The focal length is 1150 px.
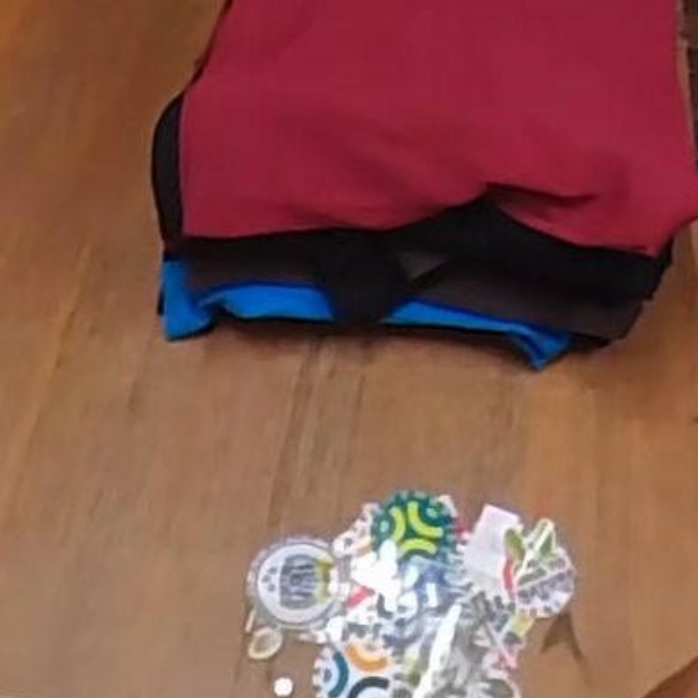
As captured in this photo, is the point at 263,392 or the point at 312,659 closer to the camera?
the point at 312,659

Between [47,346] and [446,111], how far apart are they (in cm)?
33.4

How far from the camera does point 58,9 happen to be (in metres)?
0.988

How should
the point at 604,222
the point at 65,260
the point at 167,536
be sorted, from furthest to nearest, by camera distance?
the point at 65,260 → the point at 167,536 → the point at 604,222

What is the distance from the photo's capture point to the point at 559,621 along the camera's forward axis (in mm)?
753

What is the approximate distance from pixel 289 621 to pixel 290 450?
117 millimetres

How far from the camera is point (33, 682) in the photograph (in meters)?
0.744

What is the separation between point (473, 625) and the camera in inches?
29.55

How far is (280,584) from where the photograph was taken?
2.509ft

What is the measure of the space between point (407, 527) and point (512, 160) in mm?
250

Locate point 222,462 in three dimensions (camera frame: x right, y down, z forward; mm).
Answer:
(-85, 75, 818)

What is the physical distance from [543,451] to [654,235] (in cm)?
17.9

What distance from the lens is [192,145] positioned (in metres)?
0.768

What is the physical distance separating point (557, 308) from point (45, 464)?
0.365 metres

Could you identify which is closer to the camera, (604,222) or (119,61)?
(604,222)

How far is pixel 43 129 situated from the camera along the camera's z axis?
94.1 cm

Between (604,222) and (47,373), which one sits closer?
(604,222)

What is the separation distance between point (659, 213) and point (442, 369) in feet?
0.664

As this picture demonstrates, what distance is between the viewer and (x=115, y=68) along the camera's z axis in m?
0.973

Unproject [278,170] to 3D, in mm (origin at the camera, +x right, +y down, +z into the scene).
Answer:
(-46, -118, 755)

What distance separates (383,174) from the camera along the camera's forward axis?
73.6 centimetres

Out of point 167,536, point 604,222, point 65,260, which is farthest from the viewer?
point 65,260

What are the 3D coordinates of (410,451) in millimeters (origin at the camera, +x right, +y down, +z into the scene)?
(43, 68, 808)
